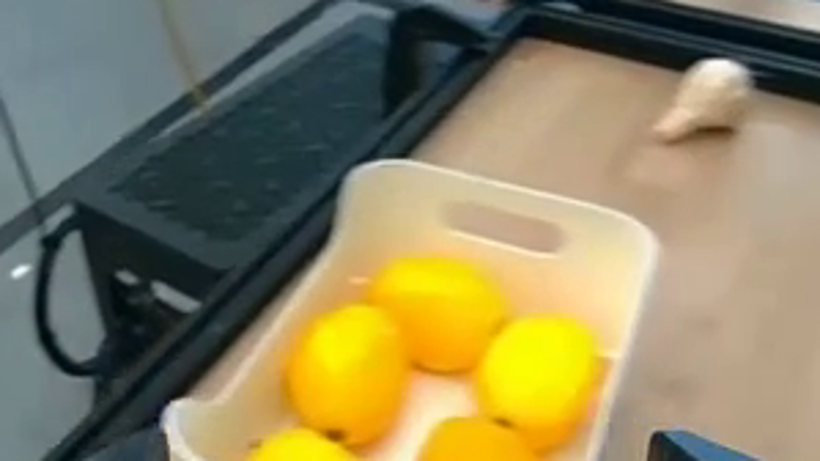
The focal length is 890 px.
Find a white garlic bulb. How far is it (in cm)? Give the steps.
Position in the image: (711, 102)
Opposite edges: (692, 132), (733, 60)
Apparent size = sqrt((733 - 692)^2 + (132 - 60)^2) = 83 px
Actual size ≈ 5.1 cm
Distance = focal length * actual size / apparent size = 890 * 5.1 / 83 = 54.7 cm
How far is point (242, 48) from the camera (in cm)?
250.3
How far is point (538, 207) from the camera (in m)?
0.399
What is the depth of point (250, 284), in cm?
45.2
